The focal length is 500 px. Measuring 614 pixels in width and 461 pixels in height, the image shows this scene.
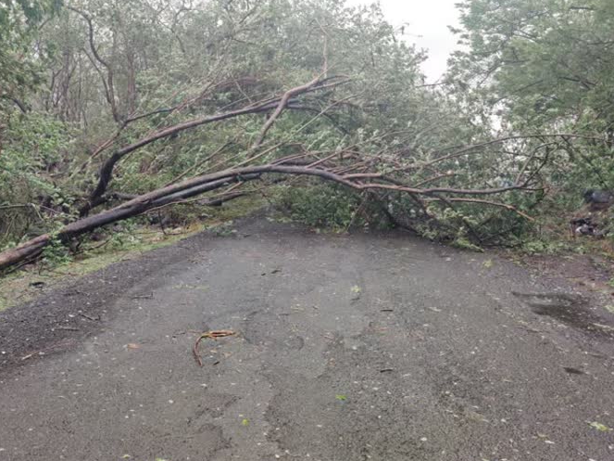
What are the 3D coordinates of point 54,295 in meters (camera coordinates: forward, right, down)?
(4.54, -2.32, 0.60)

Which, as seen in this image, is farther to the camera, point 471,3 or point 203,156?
point 471,3

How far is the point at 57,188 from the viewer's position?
570cm

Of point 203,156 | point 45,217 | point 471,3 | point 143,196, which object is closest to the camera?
point 45,217

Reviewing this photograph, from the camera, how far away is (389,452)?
8.28 ft

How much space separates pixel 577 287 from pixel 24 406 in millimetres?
5439

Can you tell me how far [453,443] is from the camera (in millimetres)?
2601

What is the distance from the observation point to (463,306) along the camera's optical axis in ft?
15.6

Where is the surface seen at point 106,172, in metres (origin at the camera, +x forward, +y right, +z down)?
(6.89, -2.80, -0.80)

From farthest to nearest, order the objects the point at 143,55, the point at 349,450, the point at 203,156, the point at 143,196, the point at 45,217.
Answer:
the point at 143,55 → the point at 203,156 → the point at 143,196 → the point at 45,217 → the point at 349,450

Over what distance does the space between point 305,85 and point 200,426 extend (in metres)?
6.50

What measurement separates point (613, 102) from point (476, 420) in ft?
23.9

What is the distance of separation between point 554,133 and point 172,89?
5808 mm

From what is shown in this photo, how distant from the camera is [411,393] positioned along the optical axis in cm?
312

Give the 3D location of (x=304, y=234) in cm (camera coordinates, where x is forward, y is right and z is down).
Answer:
(817, -5, 6)

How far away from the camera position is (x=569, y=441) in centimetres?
263

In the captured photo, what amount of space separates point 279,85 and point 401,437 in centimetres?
748

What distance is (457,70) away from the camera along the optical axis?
894 cm

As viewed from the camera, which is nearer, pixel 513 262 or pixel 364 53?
pixel 513 262

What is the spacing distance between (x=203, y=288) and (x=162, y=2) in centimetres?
677

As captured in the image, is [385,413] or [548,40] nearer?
[385,413]

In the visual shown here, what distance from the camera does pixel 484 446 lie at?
8.47 feet

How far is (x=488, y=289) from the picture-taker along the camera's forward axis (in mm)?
5358
